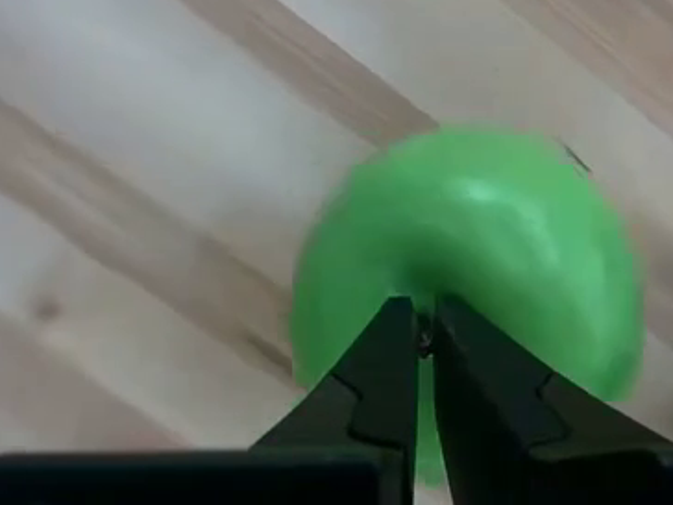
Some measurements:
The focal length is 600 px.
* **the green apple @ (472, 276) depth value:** 10.8 cm
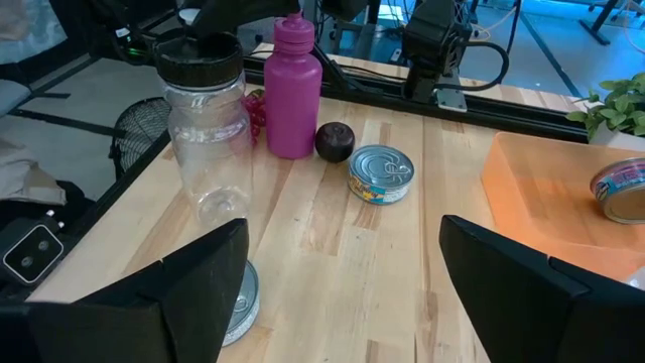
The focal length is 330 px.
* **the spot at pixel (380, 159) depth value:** 43.4 cm
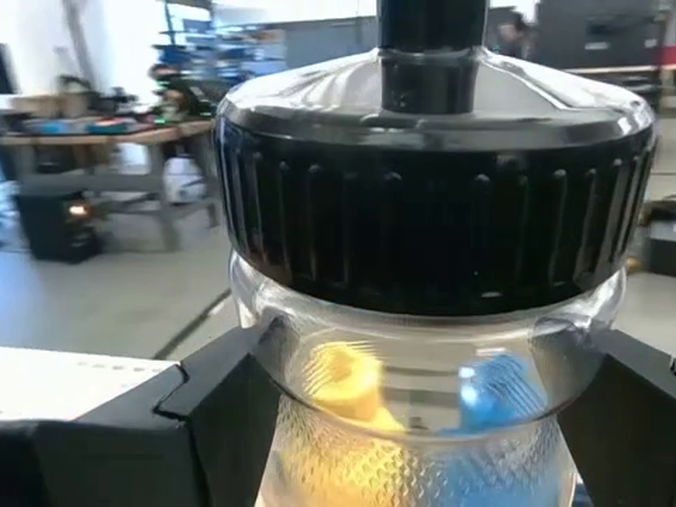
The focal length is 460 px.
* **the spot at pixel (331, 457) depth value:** 7.6 cm
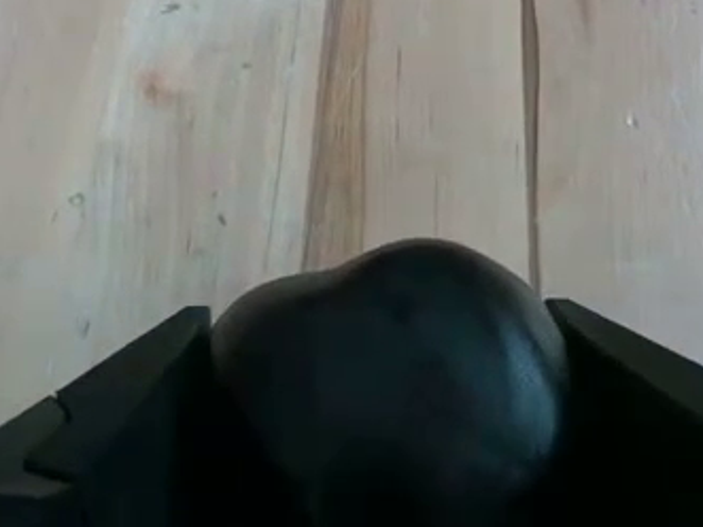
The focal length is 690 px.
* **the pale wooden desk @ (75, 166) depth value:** 13.6 cm
